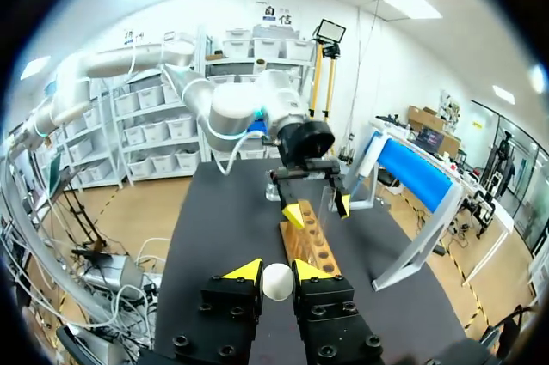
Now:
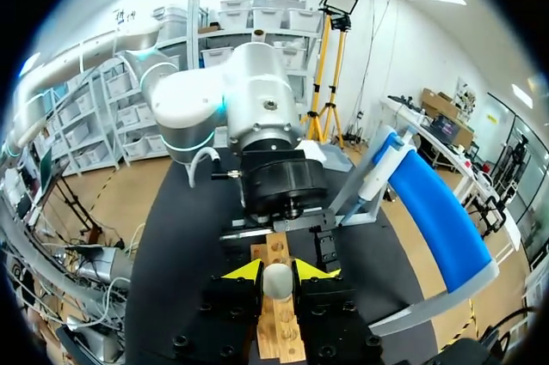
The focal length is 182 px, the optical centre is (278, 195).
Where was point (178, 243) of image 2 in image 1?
[214, 226]
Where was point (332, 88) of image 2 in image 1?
[325, 112]
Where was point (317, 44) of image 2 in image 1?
[310, 72]
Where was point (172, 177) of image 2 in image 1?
[196, 181]
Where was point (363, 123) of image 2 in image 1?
[354, 144]
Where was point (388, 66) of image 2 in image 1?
[375, 88]
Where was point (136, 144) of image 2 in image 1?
[141, 164]
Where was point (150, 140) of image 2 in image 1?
[155, 161]
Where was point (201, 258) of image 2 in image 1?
[237, 235]
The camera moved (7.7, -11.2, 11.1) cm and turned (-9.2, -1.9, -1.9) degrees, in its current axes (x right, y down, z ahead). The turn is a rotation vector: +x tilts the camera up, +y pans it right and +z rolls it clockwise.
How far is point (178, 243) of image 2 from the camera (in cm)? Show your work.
Match in image 1: (214, 226)
Lens distortion: too large to triangulate
Estimated depth ~ 37.9 cm
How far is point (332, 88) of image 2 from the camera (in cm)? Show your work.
Match in image 1: (325, 112)
Lens distortion: too large to triangulate
Estimated depth ~ 160.2 cm
